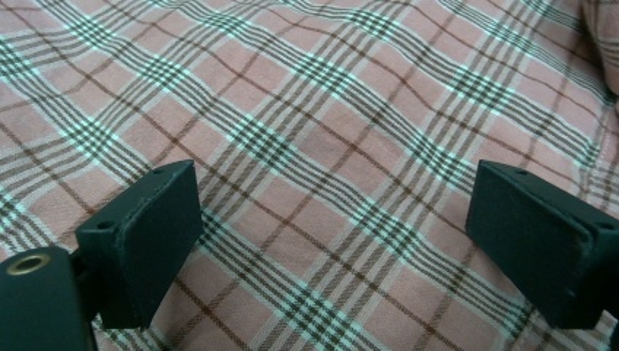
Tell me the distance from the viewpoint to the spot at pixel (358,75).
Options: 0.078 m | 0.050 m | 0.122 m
0.122 m
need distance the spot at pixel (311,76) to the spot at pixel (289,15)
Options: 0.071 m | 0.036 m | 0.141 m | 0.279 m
0.036 m
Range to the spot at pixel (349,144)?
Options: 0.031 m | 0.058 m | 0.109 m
0.109 m
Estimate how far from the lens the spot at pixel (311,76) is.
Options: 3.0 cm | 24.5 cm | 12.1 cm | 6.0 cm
12.1 cm
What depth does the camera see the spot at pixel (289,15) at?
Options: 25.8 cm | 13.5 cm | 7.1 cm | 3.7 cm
13.5 cm
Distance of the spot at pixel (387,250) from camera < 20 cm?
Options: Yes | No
Yes
